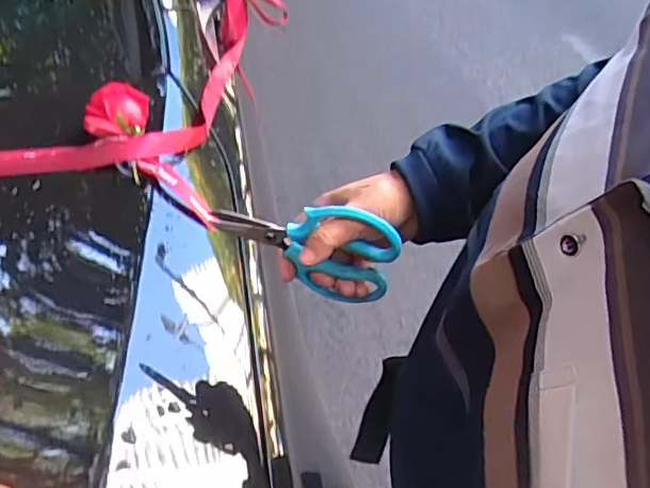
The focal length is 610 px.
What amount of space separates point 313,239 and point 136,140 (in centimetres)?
33.7

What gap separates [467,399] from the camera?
37.5cm

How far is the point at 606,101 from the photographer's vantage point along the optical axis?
31.5cm

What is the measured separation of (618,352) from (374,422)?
15.86 inches

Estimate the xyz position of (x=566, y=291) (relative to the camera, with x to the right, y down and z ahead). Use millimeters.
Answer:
(112, 22, 285)

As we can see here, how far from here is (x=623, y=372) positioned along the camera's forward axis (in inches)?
9.66

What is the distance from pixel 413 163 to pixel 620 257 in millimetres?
265

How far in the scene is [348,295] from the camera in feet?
1.695

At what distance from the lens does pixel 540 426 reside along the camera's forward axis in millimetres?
273

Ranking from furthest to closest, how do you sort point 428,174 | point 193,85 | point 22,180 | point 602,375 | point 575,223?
point 193,85
point 22,180
point 428,174
point 575,223
point 602,375

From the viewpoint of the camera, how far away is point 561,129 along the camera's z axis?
0.346 m

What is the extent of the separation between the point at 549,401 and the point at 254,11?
3.365 feet

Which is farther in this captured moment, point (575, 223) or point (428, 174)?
point (428, 174)

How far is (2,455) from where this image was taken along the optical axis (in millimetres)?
503

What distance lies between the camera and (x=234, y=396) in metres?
0.759

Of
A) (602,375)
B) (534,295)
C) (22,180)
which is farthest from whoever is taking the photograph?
(22,180)

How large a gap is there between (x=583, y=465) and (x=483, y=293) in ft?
0.362

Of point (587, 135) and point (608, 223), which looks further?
point (587, 135)

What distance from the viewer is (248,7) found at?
3.687 feet

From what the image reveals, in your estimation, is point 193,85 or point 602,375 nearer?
point 602,375

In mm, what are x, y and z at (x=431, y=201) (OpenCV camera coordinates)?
(90, -36, 519)

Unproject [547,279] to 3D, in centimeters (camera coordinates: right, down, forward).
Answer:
(10.8, 1.7, 29.8)

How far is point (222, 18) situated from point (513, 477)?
3.268 ft
